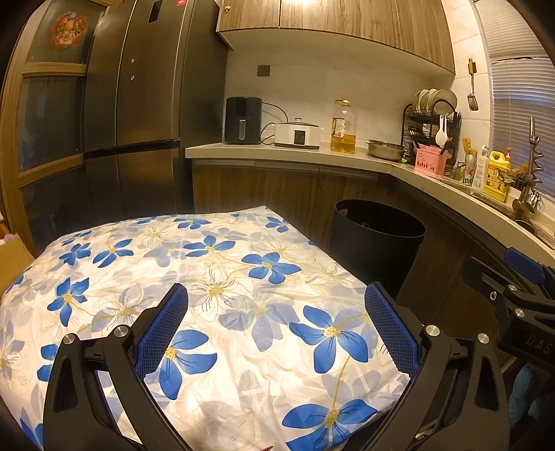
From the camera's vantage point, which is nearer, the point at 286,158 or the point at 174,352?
the point at 174,352

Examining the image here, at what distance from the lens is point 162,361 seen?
0.585 feet

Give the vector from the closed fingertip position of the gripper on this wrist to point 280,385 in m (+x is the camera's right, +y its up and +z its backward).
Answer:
(0.005, -0.130, -0.049)

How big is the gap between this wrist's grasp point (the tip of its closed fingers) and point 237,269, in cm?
22.5

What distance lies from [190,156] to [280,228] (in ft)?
2.135

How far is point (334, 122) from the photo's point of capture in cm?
114.3

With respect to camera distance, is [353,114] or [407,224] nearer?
[407,224]

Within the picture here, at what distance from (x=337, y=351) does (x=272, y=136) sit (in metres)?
1.299

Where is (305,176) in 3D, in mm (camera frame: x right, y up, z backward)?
(132, 229, -946)

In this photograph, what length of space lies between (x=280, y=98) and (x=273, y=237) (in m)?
1.186

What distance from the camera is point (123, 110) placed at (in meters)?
0.721

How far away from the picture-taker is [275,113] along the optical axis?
1.314 meters

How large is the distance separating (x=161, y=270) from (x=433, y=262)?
2.380 feet

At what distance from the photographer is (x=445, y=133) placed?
2.678 ft

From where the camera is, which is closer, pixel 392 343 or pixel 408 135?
pixel 392 343

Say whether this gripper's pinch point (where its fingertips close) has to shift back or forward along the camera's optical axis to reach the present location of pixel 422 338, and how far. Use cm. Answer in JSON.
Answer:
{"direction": "back", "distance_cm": 7.1}

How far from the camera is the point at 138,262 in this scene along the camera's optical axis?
0.328 m

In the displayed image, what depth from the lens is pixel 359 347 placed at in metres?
0.221

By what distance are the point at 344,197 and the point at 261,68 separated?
1072mm

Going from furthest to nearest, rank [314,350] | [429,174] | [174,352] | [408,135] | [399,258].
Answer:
1. [408,135]
2. [429,174]
3. [399,258]
4. [314,350]
5. [174,352]

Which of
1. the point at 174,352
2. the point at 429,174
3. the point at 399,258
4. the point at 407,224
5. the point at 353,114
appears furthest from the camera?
the point at 353,114

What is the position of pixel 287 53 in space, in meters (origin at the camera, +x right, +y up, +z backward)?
(0.082, 1.200, -1.126)

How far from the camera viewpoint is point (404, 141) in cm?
127.0

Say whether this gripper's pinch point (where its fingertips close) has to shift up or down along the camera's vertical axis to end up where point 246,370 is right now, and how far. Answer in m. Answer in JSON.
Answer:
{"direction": "down", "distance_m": 0.120}

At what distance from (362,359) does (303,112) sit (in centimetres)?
144.1

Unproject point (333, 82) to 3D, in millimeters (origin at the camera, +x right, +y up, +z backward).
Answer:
(398, 994, -1194)

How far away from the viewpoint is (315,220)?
1027 millimetres
